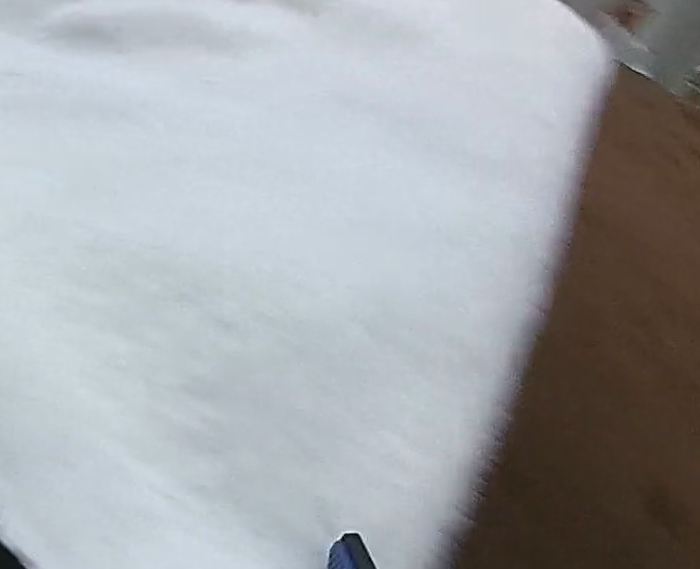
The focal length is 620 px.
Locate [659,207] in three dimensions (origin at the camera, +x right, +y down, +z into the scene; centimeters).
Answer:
(22.1, -6.2, 40.3)

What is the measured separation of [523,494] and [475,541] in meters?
0.03

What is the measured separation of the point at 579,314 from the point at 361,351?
137 mm

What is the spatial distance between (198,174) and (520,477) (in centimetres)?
14.3

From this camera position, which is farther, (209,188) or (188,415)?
(209,188)

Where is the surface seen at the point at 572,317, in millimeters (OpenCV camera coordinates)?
(99, 11, 264)

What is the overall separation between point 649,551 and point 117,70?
271 millimetres

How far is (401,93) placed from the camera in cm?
29.9

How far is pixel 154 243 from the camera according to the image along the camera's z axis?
170mm

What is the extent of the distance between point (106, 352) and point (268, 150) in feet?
0.37

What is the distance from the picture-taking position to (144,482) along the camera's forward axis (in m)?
0.12

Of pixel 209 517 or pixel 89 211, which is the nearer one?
pixel 209 517

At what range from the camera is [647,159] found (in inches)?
17.87

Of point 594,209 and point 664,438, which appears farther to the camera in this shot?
point 594,209

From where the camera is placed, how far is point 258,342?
0.16m

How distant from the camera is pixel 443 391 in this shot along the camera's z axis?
0.18m

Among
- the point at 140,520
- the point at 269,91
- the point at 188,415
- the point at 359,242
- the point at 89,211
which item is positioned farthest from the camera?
the point at 269,91

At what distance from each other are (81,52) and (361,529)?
0.21 metres

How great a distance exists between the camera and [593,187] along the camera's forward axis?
36.6 centimetres

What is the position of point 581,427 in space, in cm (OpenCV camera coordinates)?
(8.9, 4.9, 22.0)

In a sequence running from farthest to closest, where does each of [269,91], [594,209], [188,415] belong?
[594,209] → [269,91] → [188,415]

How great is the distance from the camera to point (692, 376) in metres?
0.29

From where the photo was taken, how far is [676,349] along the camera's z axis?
0.969 ft
